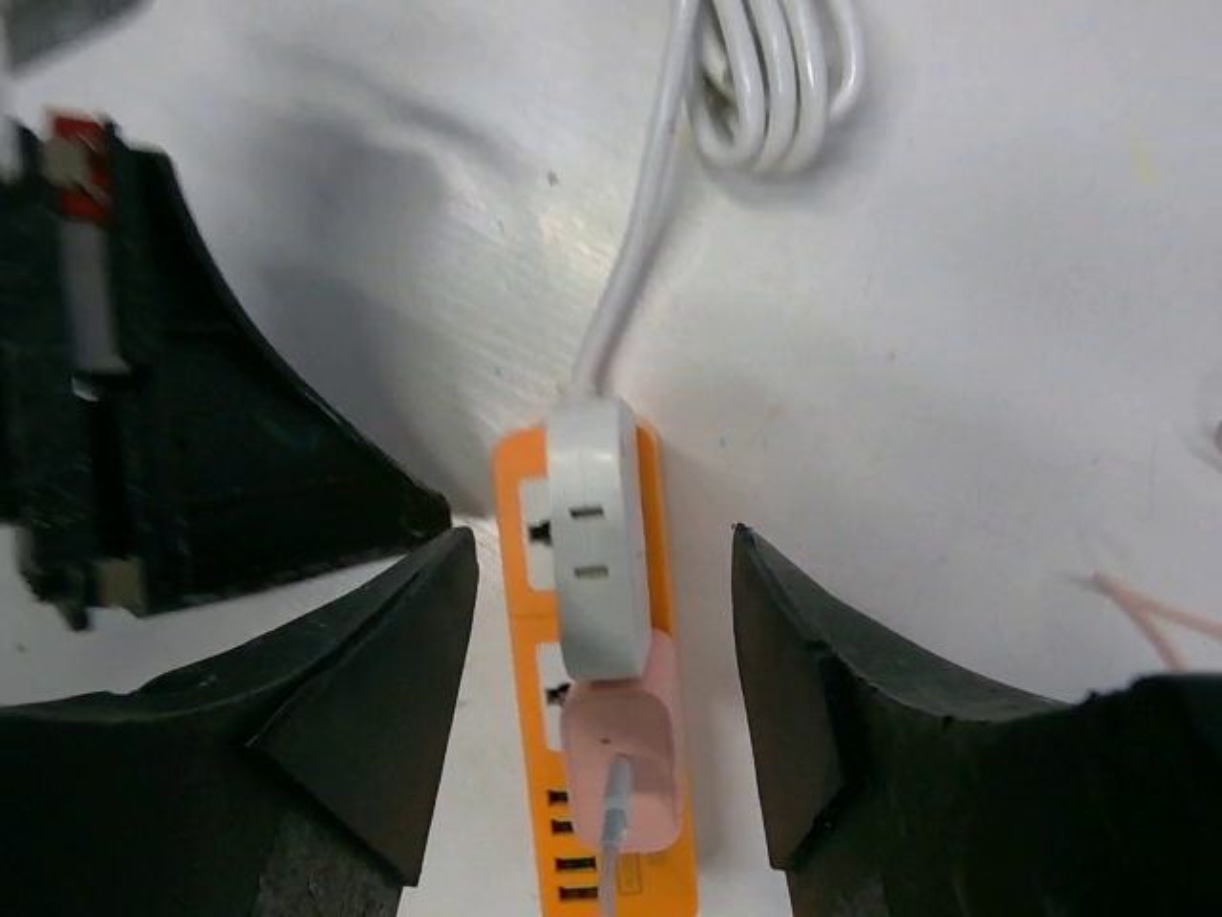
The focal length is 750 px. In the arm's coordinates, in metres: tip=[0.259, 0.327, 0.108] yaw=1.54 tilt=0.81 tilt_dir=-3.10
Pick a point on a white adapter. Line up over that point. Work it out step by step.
White adapter: at (592, 430)
Spot straight below the gripper: (608, 535)
Offset right in the picture: about -0.004 m
Offset up in the picture: about 0.023 m
Picture right, in the arm's axes = (cos(yaw), sin(yaw)) = (cos(1.54), sin(1.54)) = (0.031, 1.000)
Picture up, in the arm's axes = (-sin(yaw), cos(yaw)) = (-1.000, 0.031)
Move = offset right * picture right + offset up * picture up = -0.004 * (0.031, 1.000) + 0.023 * (-1.000, 0.031) = (-0.023, -0.003) m
Goal = tip + move = (0.259, 0.327) + (-0.023, -0.003) = (0.236, 0.324) m
Length of the move = sqrt((-0.023)^2 + (-0.003)^2) = 0.023 m
Lined up already (within 0.02 m)? 0.023 >= 0.02, so no
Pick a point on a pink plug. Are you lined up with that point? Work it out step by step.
Pink plug: at (613, 721)
Spot straight below the gripper: (608, 535)
Offset right in the picture: about -0.001 m
Offset up in the picture: about -0.046 m
Picture right, in the arm's axes = (cos(yaw), sin(yaw)) = (cos(1.54), sin(1.54)) = (0.031, 1.000)
Picture up, in the arm's axes = (-sin(yaw), cos(yaw)) = (-1.000, 0.031)
Move = offset right * picture right + offset up * picture up = -0.001 * (0.031, 1.000) + (-0.046) * (-1.000, 0.031) = (0.046, -0.002) m
Goal = tip + move = (0.259, 0.327) + (0.046, -0.002) = (0.305, 0.325) m
Length of the move = sqrt(0.046^2 + (-0.002)^2) = 0.046 m
Lined up (within 0.02 m)? 0.046 >= 0.02, so no
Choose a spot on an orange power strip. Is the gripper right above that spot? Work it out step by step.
Orange power strip: at (655, 883)
Spot straight below the gripper: (608, 535)
Offset right in the picture: about 0.008 m
Offset up in the picture: about -0.106 m
Picture right, in the arm's axes = (cos(yaw), sin(yaw)) = (cos(1.54), sin(1.54)) = (0.031, 1.000)
Picture up, in the arm's axes = (-sin(yaw), cos(yaw)) = (-1.000, 0.031)
Move = offset right * picture right + offset up * picture up = 0.008 * (0.031, 1.000) + (-0.106) * (-1.000, 0.031) = (0.106, 0.005) m
Goal = tip + move = (0.259, 0.327) + (0.106, 0.005) = (0.365, 0.332) m
Length of the move = sqrt(0.106^2 + 0.005^2) = 0.106 m
Lined up (within 0.02 m)? 0.106 >= 0.02, so no
